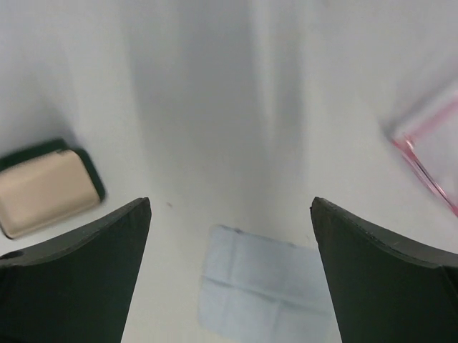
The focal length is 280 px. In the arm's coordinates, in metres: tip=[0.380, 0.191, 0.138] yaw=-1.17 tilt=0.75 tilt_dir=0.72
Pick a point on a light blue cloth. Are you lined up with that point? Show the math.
Light blue cloth: pixel (265, 293)
Spot straight below the gripper: (267, 169)
Offset right in the picture ~ -0.002 m
Offset up in the picture ~ -0.135 m
Picture right, in the arm's axes = (cos(yaw), sin(yaw)) = (cos(-1.17), sin(-1.17)) = (0.390, -0.921)
Picture up, in the arm's axes = (-sin(yaw), cos(yaw)) = (0.921, 0.390)
Move = offset right * picture right + offset up * picture up = -0.002 * (0.390, -0.921) + (-0.135) * (0.921, 0.390) = (-0.125, -0.051) m
Goal = tip + move = (0.380, 0.191) + (-0.125, -0.051) = (0.255, 0.140) m
Length of the move = sqrt((-0.125)**2 + (-0.051)**2) = 0.135 m
Lined up (within 0.02 m)? 0.135 >= 0.02, so no
